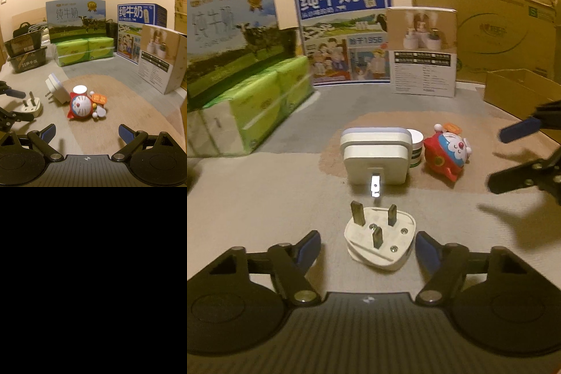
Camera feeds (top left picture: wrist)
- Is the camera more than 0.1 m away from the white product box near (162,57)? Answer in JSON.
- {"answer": true}
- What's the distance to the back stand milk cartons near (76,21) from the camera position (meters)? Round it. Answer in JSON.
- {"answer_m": 0.38}
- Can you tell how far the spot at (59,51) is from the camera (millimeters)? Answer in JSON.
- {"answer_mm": 372}
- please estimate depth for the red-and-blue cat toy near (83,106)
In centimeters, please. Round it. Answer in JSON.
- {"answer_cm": 19}
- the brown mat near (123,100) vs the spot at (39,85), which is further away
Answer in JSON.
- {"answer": "spot at (39,85)"}
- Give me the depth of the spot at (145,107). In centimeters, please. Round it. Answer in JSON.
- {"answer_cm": 23}
